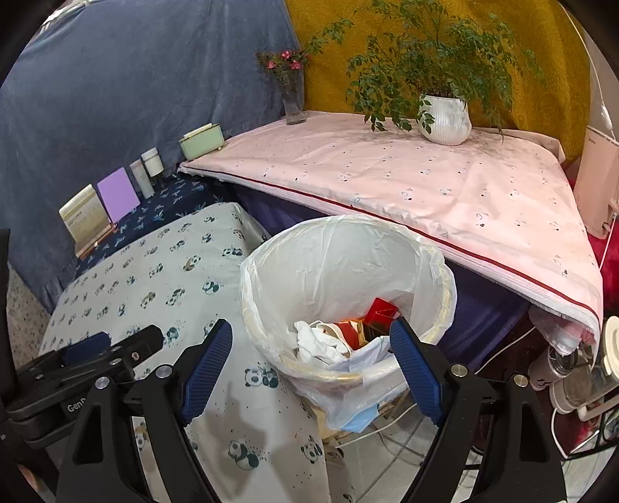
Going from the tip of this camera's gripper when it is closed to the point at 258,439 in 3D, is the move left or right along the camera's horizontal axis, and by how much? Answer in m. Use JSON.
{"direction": "left", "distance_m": 0.047}

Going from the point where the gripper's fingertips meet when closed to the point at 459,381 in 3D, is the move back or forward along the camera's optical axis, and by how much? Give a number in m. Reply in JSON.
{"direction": "back", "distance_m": 0.066}

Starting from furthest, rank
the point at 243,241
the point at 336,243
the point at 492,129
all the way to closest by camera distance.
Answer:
the point at 492,129 → the point at 243,241 → the point at 336,243

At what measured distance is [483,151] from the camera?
0.464 m

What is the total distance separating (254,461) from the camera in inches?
5.79

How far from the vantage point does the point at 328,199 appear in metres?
0.394

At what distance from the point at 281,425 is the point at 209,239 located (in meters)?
0.348

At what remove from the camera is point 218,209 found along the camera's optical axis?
1.711ft

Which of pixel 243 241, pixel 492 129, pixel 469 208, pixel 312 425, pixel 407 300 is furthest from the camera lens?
pixel 492 129

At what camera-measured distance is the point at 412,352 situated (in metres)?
0.085

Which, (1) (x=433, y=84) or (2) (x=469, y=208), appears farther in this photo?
(1) (x=433, y=84)

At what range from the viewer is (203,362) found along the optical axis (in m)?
0.079

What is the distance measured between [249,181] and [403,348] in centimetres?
53.0

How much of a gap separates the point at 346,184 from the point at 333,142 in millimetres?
319

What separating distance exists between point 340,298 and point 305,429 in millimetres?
286

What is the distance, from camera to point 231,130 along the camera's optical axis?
3.440 ft

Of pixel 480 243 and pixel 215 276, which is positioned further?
pixel 215 276

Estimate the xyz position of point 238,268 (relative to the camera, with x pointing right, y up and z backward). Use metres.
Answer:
(-0.109, -0.012, -0.346)

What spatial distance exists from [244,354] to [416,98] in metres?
0.677

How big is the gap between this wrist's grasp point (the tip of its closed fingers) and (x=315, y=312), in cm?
33.1

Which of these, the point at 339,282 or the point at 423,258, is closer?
the point at 423,258

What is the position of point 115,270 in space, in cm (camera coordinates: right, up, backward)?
(-46.4, -2.5, -42.9)

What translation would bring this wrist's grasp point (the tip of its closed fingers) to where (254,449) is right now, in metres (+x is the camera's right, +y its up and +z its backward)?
(-0.050, -0.127, -0.026)

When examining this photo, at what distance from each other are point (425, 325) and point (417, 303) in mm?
42

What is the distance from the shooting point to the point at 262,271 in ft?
1.059

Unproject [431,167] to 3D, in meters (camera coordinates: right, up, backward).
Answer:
(0.243, 0.188, -0.417)

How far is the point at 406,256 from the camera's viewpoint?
32.3 cm
